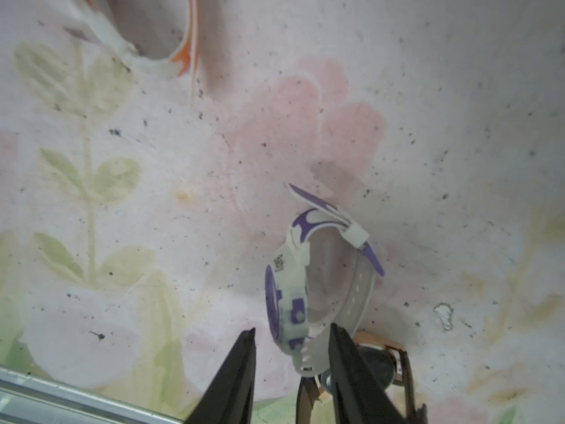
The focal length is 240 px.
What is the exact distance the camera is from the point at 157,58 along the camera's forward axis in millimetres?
81

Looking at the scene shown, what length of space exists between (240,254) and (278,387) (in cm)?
8.5

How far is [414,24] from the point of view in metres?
0.075

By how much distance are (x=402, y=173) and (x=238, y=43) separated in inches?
2.91

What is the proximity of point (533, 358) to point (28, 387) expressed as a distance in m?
0.286

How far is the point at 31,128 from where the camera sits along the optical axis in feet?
0.301

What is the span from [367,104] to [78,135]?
0.109 m

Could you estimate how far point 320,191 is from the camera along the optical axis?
96 millimetres

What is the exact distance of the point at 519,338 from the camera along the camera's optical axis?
0.120 metres

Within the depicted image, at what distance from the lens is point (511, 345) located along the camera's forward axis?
0.402ft

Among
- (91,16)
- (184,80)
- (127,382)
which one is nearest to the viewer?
(91,16)

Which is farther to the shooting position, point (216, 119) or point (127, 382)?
point (127, 382)

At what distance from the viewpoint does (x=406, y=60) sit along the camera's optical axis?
0.258ft

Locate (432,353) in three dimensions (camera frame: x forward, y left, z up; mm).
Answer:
(126, -81, -70)

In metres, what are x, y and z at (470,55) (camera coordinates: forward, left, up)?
(0.077, -0.064, 0.049)

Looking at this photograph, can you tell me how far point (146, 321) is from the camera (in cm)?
12.5

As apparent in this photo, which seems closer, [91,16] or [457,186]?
[91,16]
